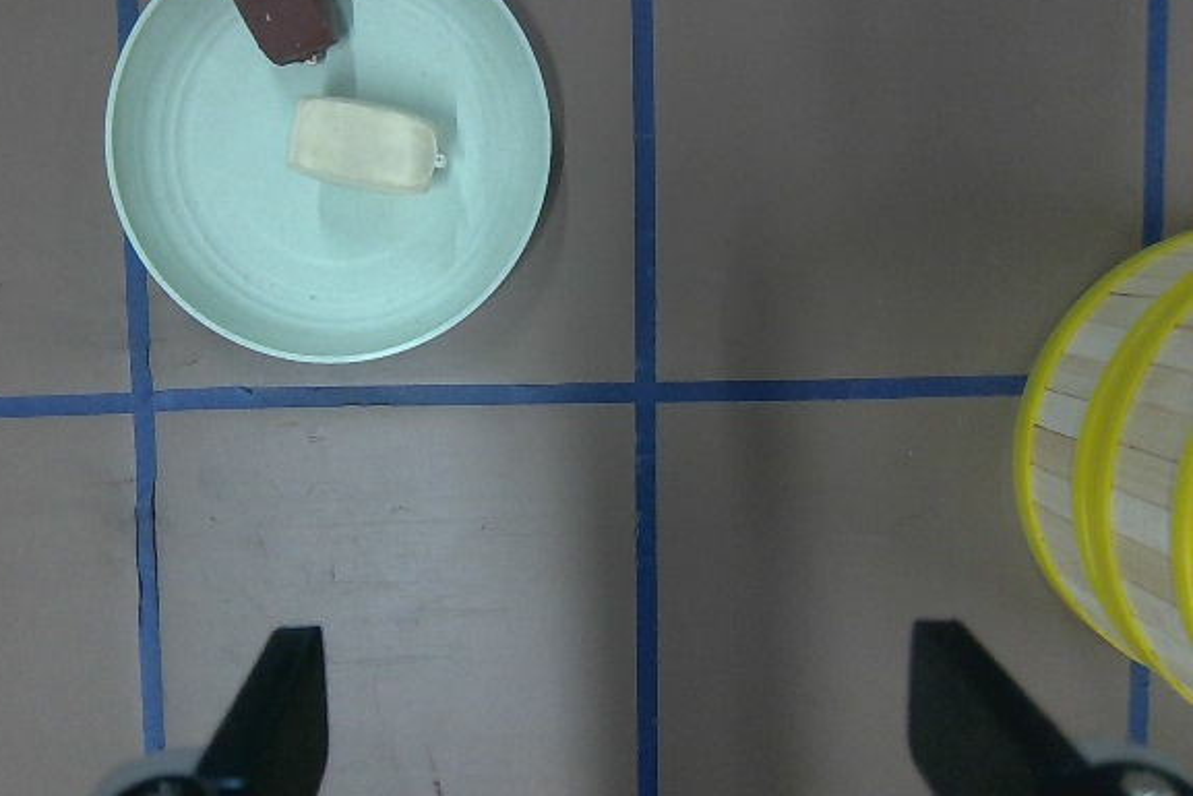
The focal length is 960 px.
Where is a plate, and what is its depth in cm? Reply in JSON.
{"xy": [348, 269], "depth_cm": 45.4}
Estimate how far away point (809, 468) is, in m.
0.46
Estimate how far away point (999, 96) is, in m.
0.45
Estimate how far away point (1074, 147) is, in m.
0.45
